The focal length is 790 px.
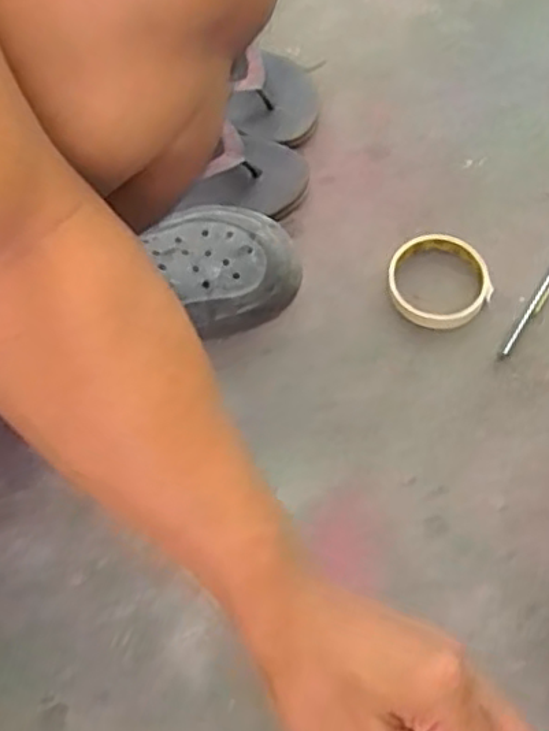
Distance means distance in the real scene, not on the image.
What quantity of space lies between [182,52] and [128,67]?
24mm

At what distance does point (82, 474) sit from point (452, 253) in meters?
0.41

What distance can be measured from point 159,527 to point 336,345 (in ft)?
1.05

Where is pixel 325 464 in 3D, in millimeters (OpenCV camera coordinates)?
(40, 74, 625)

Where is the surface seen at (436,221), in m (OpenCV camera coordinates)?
(0.145, -0.130, 0.692)

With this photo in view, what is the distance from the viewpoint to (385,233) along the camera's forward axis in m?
0.69

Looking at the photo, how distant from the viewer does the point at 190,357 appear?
1.206 ft

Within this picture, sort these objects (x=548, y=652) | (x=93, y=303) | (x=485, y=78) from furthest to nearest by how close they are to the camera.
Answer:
(x=485, y=78), (x=548, y=652), (x=93, y=303)

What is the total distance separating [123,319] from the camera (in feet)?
1.14

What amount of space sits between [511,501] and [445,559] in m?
0.07

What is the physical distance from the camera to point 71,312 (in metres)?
0.34

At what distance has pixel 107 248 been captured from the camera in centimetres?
34.6

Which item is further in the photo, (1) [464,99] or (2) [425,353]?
(1) [464,99]

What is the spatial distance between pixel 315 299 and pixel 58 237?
0.37 m

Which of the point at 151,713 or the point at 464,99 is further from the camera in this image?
the point at 464,99

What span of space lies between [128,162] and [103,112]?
0.03 meters

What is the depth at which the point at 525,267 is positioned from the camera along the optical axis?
2.181ft

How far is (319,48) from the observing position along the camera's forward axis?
80.7cm

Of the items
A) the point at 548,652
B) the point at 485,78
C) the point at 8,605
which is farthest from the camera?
the point at 485,78

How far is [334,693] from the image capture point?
0.36 meters

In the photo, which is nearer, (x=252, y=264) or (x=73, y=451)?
(x=73, y=451)

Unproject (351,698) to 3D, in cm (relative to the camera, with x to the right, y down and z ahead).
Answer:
(3.4, 13.9, 36.1)

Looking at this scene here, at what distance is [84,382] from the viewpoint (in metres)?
0.35
